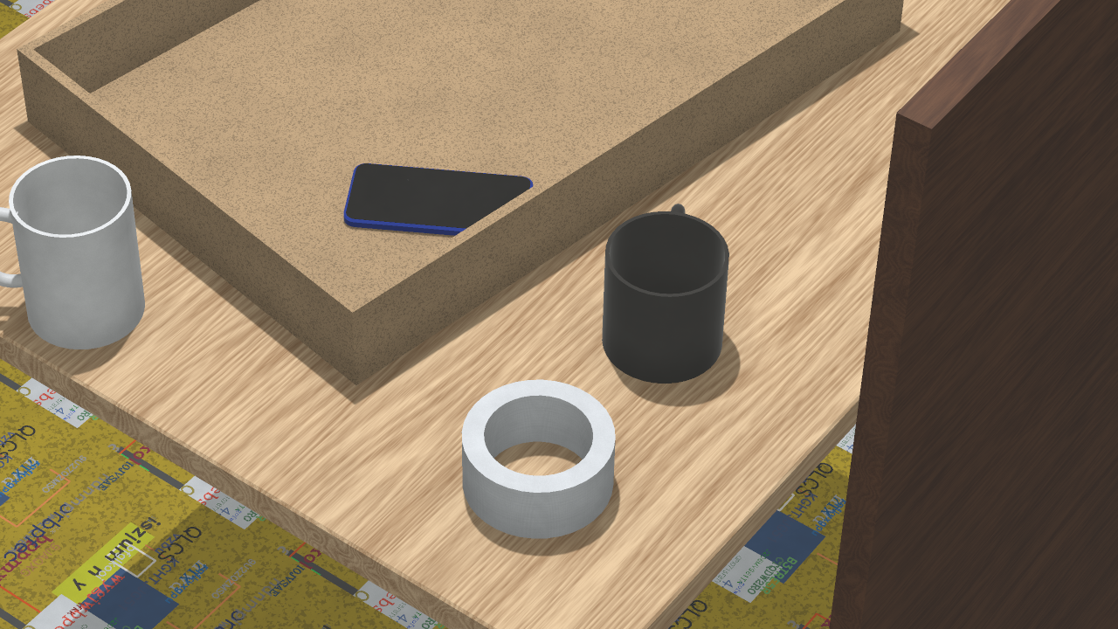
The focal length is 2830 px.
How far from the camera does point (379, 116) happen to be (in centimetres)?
227.4

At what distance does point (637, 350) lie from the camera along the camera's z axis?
6.742 ft

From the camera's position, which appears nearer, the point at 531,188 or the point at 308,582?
the point at 531,188

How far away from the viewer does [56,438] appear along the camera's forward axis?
10.461 feet

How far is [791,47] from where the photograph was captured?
2254mm

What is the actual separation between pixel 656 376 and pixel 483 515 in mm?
183

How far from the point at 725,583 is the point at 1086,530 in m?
1.097

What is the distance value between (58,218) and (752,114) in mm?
558

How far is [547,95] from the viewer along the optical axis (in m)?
2.295

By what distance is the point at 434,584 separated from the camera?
1.934 meters

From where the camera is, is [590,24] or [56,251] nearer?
[56,251]

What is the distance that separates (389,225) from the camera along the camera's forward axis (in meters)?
2.175

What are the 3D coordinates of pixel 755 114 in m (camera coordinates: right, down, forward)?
(0.157, -0.160, 2.269)

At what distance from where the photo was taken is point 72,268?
2.030 m

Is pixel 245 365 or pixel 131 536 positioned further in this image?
pixel 131 536

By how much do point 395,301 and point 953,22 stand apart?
605 millimetres

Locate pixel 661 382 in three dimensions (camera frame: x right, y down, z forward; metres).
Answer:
(0.075, 0.049, 2.071)
